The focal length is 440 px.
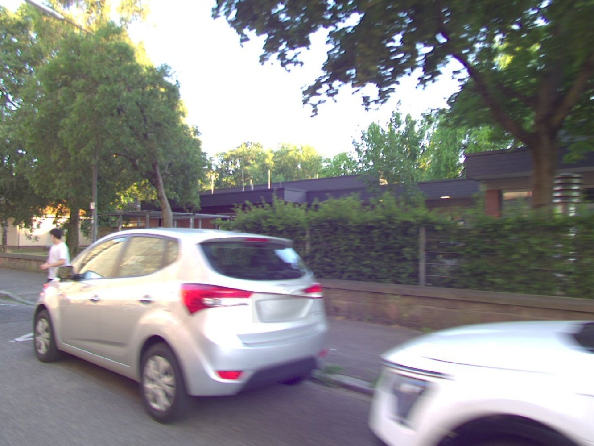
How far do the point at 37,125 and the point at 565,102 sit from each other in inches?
575

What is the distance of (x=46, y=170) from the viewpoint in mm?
15393

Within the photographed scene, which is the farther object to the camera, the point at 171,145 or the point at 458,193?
the point at 458,193

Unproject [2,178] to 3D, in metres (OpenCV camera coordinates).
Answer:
(-12.93, -1.88, 19.15)

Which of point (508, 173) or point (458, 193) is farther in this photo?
point (458, 193)

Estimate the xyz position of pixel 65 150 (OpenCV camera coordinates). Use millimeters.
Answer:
(-7478, -2290, 14171)

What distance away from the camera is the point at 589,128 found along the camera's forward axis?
8.25 meters

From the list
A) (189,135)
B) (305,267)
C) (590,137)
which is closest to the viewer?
(305,267)

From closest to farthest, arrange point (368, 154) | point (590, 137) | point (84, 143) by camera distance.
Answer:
point (590, 137), point (84, 143), point (368, 154)

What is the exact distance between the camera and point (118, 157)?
15.3 meters

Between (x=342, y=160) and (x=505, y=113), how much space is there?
5509 centimetres

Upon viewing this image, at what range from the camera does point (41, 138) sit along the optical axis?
47.5ft

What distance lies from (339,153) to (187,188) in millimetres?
49598

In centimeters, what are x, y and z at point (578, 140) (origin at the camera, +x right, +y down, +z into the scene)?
(540, -154, 874)

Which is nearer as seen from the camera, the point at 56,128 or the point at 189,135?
the point at 56,128

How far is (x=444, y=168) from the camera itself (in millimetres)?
40587

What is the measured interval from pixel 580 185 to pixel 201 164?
463 inches

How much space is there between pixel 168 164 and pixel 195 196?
1653 millimetres

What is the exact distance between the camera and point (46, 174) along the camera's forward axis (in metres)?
15.7

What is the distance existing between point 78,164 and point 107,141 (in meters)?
3.50

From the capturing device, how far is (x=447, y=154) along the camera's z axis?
40174mm

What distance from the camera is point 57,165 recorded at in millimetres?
14109

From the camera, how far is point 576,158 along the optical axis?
28.2 feet
